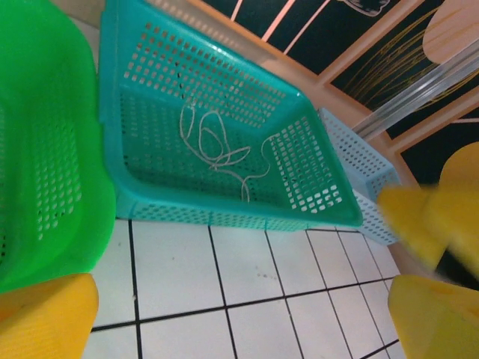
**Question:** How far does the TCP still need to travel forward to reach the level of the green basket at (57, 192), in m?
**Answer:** 0.125 m

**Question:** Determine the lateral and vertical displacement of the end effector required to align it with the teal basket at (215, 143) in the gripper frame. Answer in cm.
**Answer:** left: 3.9 cm, down: 7.9 cm

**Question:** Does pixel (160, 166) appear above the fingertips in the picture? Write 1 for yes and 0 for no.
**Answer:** 1

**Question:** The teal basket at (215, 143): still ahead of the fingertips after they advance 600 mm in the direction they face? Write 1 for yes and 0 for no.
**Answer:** 0

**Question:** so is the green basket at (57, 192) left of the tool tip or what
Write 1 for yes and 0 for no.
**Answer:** 1

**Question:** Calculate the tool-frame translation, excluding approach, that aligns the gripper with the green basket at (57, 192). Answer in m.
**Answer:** left: 0.139 m, down: 0.034 m

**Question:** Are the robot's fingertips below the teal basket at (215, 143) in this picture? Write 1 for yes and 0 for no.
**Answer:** 1

